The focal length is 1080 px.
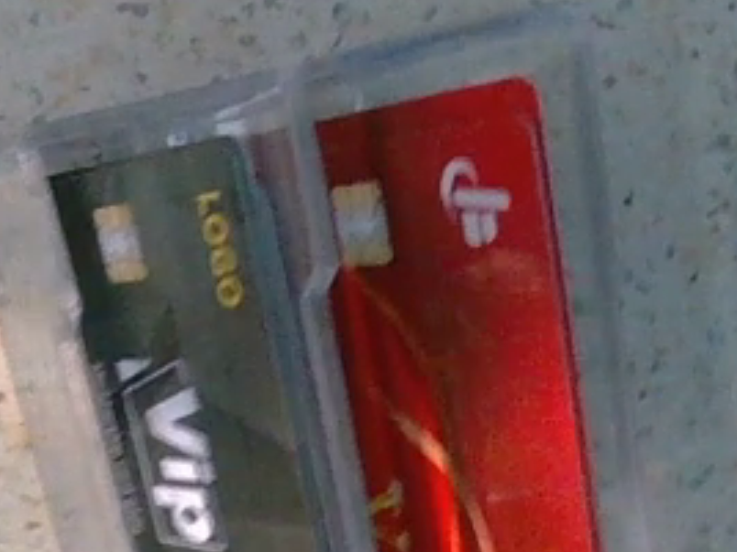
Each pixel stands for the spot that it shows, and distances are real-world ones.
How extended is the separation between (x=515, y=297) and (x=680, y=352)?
7.6cm

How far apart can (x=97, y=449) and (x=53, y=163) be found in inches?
2.10

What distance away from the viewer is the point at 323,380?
13.9cm

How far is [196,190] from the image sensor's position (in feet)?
0.47

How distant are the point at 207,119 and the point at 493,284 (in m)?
0.04

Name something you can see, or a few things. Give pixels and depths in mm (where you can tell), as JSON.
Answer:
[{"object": "dark card", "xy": [204, 476], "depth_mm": 154}, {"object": "small clear tray", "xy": [628, 451]}, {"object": "red card", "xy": [479, 418], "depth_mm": 142}]

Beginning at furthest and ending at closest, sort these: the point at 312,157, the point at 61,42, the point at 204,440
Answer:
the point at 61,42
the point at 204,440
the point at 312,157

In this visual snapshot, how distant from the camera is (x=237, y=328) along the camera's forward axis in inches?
5.63

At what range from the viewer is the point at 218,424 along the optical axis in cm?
15.0

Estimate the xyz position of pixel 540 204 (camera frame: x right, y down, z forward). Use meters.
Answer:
(0.020, -0.008, 0.130)

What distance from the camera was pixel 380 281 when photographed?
14.6 cm

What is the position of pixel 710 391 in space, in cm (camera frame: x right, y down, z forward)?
(6.2, 2.1, 20.2)

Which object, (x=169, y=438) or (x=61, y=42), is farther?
(x=61, y=42)

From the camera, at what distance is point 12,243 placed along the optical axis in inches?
7.05

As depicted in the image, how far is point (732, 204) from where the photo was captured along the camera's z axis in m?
0.20

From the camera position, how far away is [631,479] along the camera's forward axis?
0.20 m

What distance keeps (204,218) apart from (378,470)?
44 mm

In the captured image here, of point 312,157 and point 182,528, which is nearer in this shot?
point 312,157
